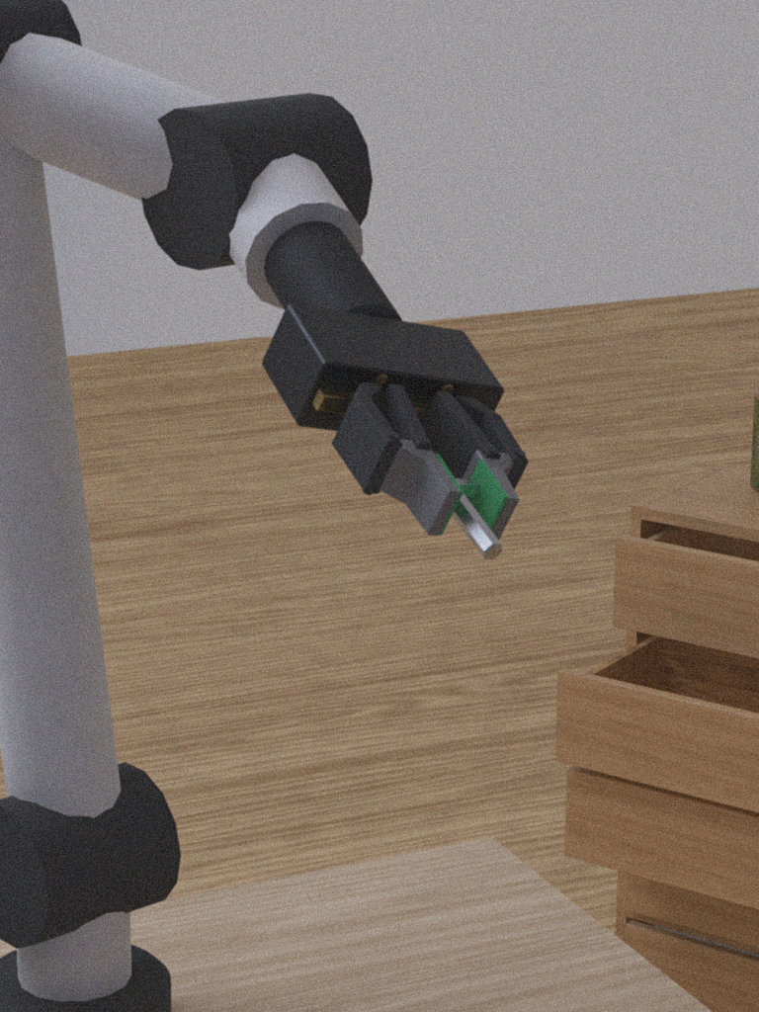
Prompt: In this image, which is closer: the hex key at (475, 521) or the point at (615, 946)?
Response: I'd say the hex key at (475, 521).

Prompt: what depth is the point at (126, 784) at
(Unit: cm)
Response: The point at (126, 784) sits about 145 cm away.

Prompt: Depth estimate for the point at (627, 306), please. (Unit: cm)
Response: That's 660 cm.

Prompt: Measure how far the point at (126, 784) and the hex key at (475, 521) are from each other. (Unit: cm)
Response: About 37 cm apart.

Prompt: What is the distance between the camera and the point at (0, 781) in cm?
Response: Its depth is about 375 cm.

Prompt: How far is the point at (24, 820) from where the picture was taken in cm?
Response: About 141 cm.

